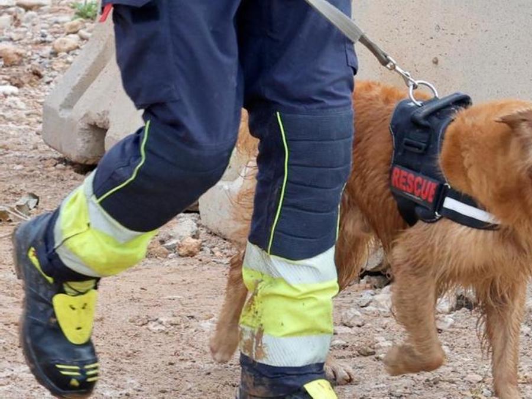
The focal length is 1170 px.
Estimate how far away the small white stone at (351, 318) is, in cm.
486.3
